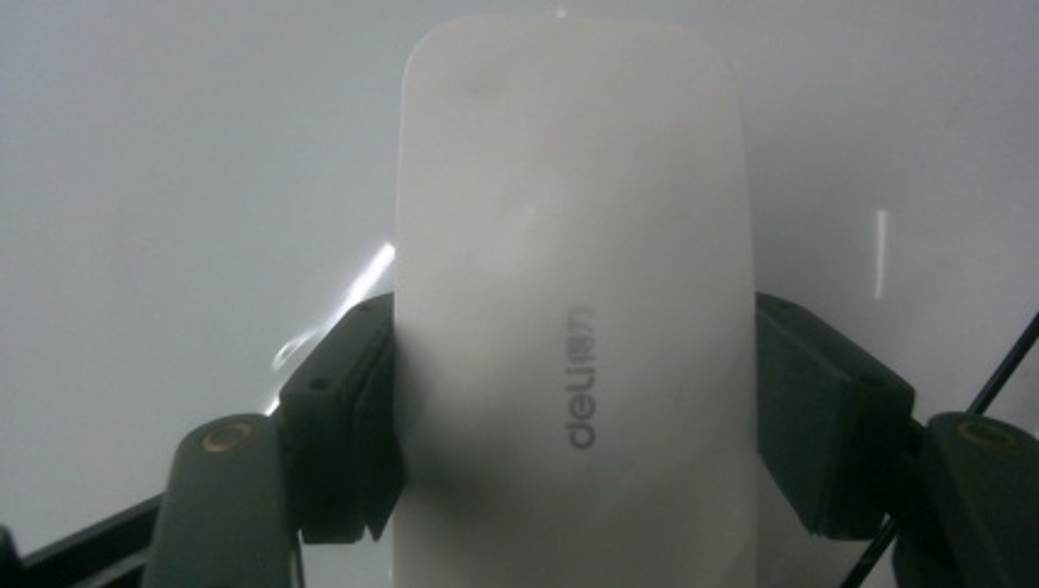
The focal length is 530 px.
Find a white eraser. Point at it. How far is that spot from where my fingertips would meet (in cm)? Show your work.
Where the fingertips would meet: pixel (565, 329), depth ≈ 11.4 cm
White eraser: pixel (574, 312), depth ≈ 8.7 cm
Forward = object depth - fingertip depth = 8.7 - 11.4 = -2.7 cm
Right of the fingertips ≈ -0.1 cm
Down from the fingertips ≈ -0.5 cm
Distance = √(forward² + right² + down²) = √((-2.7)² + (-0.1)² + (-0.5)²) = 2.7 cm
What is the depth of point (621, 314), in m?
0.088
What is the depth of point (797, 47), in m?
0.125
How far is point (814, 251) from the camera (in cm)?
12.1
